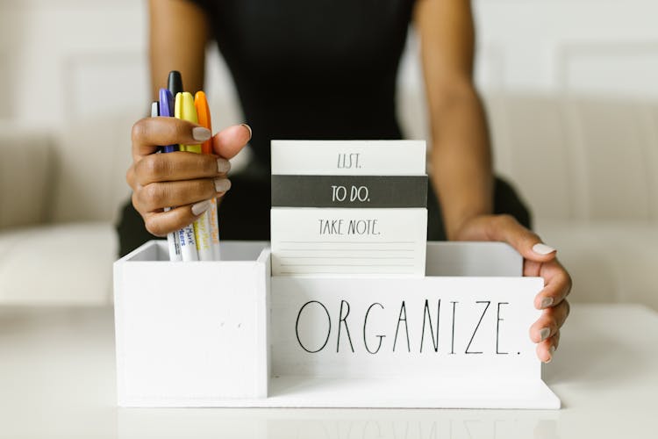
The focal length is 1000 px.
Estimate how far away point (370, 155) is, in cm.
69.2
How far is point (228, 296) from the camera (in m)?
0.664
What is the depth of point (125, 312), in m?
0.672
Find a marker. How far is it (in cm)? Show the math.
Position in the image: (168, 148)
Edges: (165, 89), (175, 259)
Apparent size = √((175 - 165)² + (259 - 89)²) = 170 px
Actual size ≈ 11.7 cm
Distance = focal length · actual size / apparent size = 1000 · 11.7 / 170 = 68.8 cm
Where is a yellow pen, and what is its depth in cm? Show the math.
Position in the image: (203, 219)
Edges: (184, 91), (207, 260)
Apparent size = √((207 - 184)² + (260 - 91)²) = 171 px
Actual size ≈ 11.8 cm
Distance = focal length · actual size / apparent size = 1000 · 11.8 / 171 = 69.0 cm
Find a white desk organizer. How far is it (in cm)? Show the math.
Position in the image: (328, 332)
Edges: (118, 332), (532, 342)
Apparent size = √((532 - 118)² + (342 - 332)²) = 414 px
Actual size ≈ 28.8 cm
Distance = focal length · actual size / apparent size = 1000 · 28.8 / 414 = 69.6 cm
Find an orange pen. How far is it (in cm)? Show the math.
Position in the image: (208, 149)
Edges: (201, 91), (217, 260)
Apparent size = √((217 - 201)² + (260 - 91)²) = 170 px
Actual size ≈ 11.7 cm
Distance = focal length · actual size / apparent size = 1000 · 11.7 / 170 = 68.8 cm
